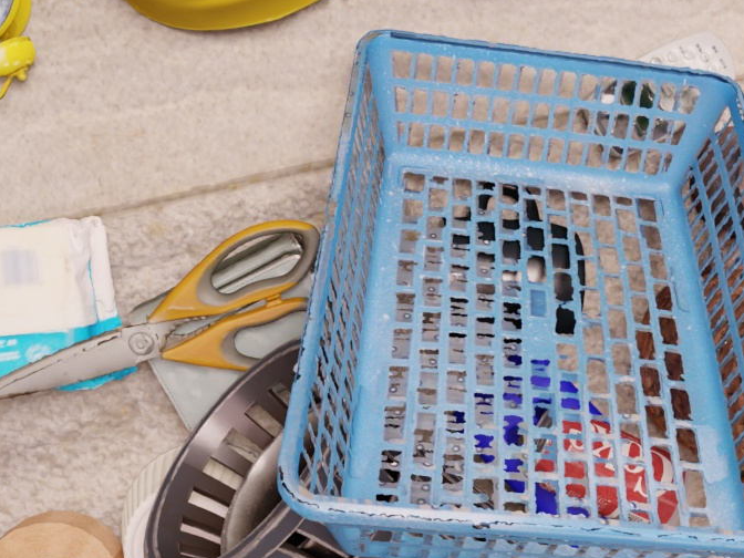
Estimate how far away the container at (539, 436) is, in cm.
70.7
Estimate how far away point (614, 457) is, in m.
0.61
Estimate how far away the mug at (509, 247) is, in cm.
70.4
